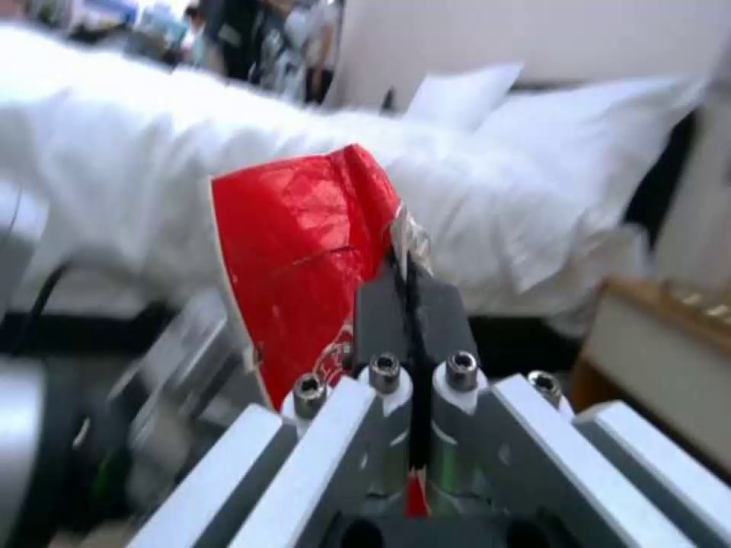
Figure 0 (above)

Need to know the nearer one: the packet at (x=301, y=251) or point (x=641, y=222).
The packet at (x=301, y=251)
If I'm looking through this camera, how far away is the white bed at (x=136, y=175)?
55.7 cm
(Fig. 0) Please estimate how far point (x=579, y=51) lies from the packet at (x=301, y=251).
164.5 cm
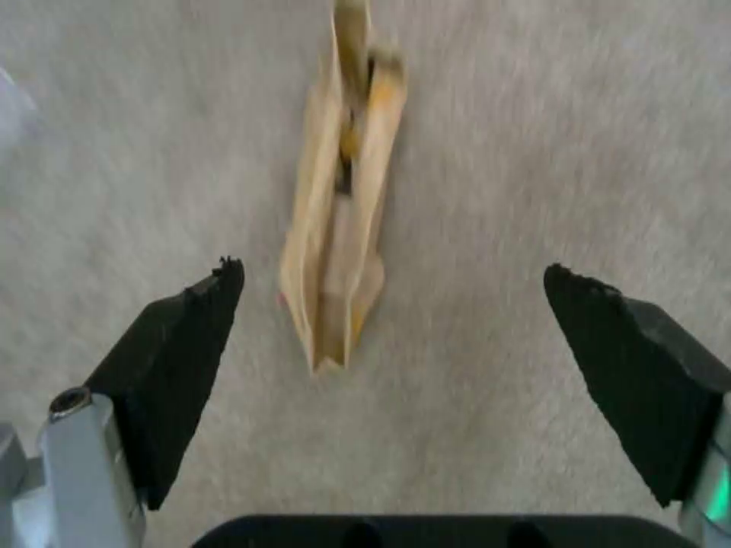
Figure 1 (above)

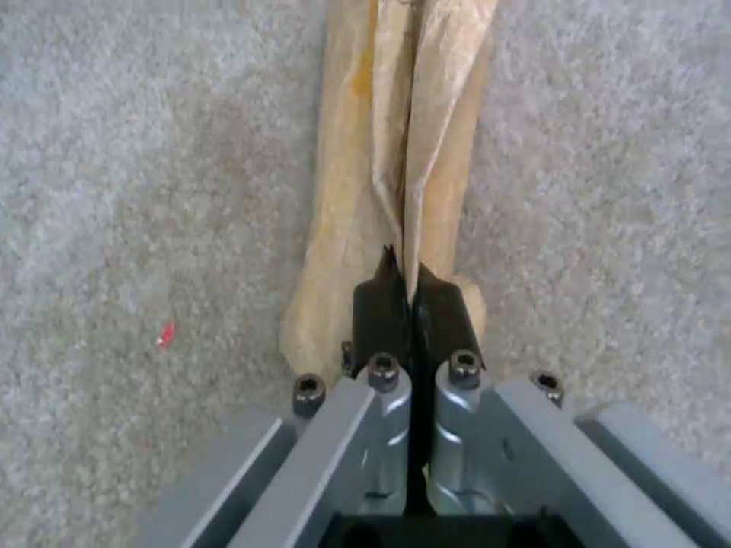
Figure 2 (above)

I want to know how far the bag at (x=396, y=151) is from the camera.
13.6 cm
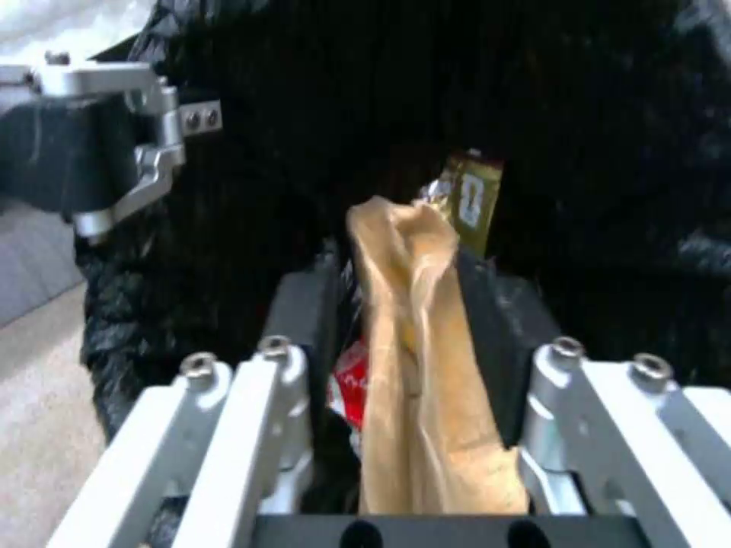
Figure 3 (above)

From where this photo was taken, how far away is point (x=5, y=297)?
61.6 cm
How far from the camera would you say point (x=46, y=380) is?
57.3 cm
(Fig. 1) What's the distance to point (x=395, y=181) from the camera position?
29.7 cm
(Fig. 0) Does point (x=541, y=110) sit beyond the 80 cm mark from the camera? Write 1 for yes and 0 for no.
1
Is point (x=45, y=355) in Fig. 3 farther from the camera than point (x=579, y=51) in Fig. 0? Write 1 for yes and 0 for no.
0
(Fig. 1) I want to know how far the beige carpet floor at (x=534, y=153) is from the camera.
29.7 cm
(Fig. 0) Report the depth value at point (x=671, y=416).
74.6 cm
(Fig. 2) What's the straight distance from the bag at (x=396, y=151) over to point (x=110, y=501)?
13.9 cm
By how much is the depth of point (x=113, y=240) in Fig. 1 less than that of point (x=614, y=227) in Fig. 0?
72.2 cm
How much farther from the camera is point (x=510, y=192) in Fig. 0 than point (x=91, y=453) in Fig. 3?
29.1 cm
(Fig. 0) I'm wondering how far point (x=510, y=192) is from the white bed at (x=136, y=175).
70.1 cm
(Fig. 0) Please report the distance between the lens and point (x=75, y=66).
53.0 cm
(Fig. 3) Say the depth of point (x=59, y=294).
66.4 cm
